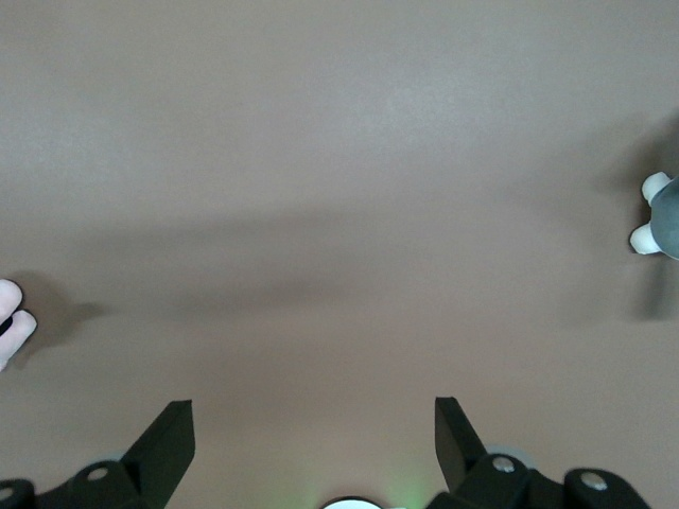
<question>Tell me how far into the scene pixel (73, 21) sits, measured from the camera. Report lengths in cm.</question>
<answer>52.2</answer>
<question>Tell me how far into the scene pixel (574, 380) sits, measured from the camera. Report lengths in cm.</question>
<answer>63.0</answer>
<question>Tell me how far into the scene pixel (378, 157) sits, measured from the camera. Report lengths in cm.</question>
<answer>55.6</answer>
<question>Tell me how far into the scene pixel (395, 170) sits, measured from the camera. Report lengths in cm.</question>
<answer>56.0</answer>
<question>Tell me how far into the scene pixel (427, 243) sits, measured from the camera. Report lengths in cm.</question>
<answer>58.3</answer>
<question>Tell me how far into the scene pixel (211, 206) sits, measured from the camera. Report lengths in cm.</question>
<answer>57.7</answer>
